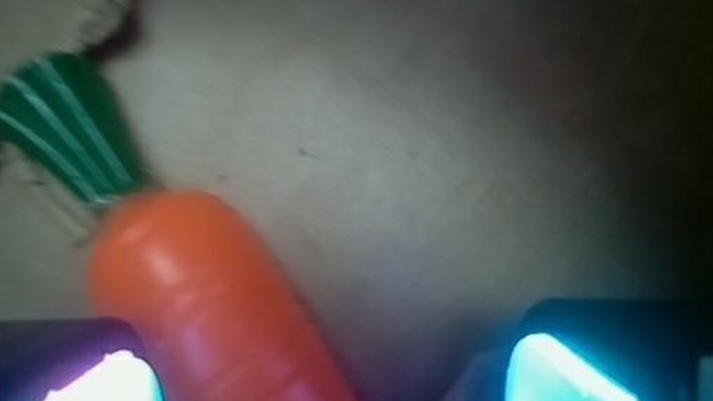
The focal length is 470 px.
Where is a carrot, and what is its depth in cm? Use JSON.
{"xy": [253, 384], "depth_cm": 6.8}
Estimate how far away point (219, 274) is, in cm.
7.2
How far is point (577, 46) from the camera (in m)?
0.083
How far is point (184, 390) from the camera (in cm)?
7.0
